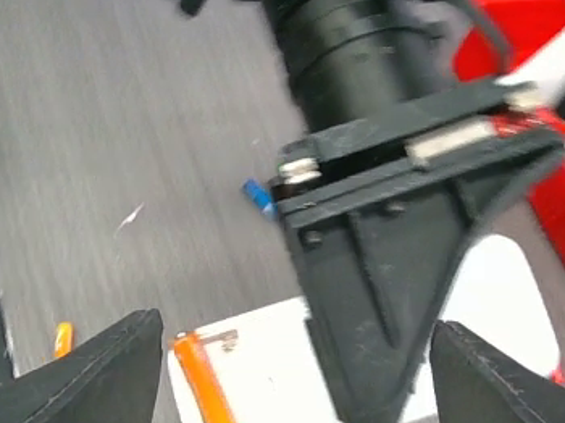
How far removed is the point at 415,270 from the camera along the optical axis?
210mm

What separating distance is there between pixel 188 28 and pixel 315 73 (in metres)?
0.382

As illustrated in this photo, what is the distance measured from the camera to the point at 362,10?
22.5 cm

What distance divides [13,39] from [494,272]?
457 millimetres

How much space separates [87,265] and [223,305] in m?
0.100

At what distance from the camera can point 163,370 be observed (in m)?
0.423

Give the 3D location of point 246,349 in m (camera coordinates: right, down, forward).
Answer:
(-0.013, 0.048, 0.219)

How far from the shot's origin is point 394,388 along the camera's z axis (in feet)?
0.671

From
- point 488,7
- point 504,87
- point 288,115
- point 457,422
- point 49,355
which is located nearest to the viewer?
point 457,422

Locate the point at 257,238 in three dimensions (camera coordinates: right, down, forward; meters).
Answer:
(-0.019, 0.021, 0.493)

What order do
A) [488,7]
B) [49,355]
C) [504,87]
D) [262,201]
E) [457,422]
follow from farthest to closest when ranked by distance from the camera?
[488,7] → [262,201] → [49,355] → [504,87] → [457,422]

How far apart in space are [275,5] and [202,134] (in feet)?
0.953

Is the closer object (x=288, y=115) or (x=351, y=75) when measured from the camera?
(x=351, y=75)

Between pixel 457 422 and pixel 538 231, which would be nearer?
pixel 457 422

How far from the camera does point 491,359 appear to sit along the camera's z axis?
0.110 metres

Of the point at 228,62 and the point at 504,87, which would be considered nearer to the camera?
the point at 504,87

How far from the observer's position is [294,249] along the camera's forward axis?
208 millimetres

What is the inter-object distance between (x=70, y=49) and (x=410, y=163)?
41.6cm

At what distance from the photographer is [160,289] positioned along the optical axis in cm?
45.3

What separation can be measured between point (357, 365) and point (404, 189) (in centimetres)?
6.0

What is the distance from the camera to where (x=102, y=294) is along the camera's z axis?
17.37 inches

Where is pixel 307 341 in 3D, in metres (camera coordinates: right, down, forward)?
(0.009, 0.045, 0.218)

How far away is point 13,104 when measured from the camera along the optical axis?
0.500 m
